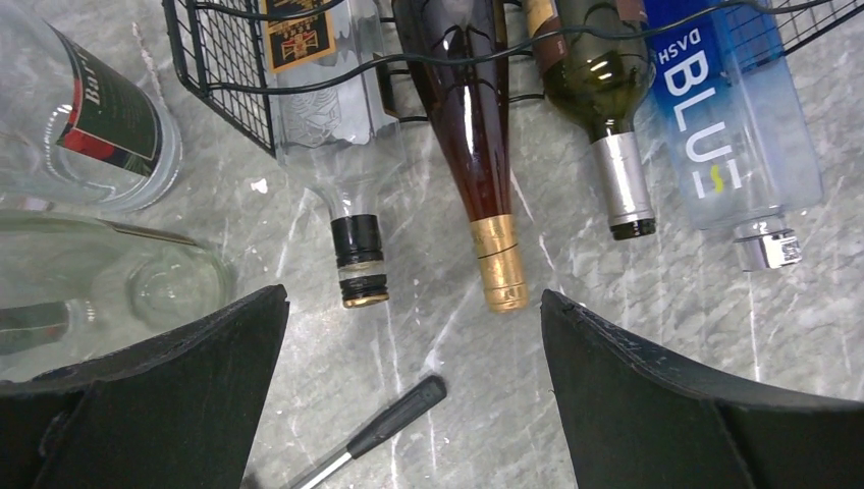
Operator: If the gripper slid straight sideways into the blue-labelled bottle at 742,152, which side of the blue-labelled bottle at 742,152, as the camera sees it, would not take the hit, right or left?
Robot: right
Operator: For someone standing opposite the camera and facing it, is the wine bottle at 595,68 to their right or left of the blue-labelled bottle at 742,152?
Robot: right
